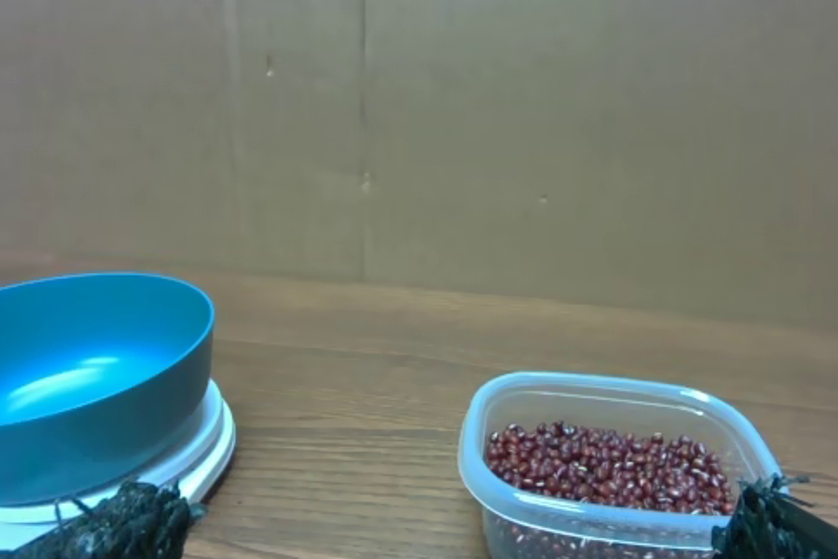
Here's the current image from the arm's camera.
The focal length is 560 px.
[request] On which side of the gripper's jaws does the blue bowl seen at (61, 360) appear in the photo, left or right?
[a] right
[b] left
[reply] b
[request] gripper goes 20 inches forward, fingertips short of the blue bowl seen at (61, 360)?
[a] Yes
[b] No
[reply] b
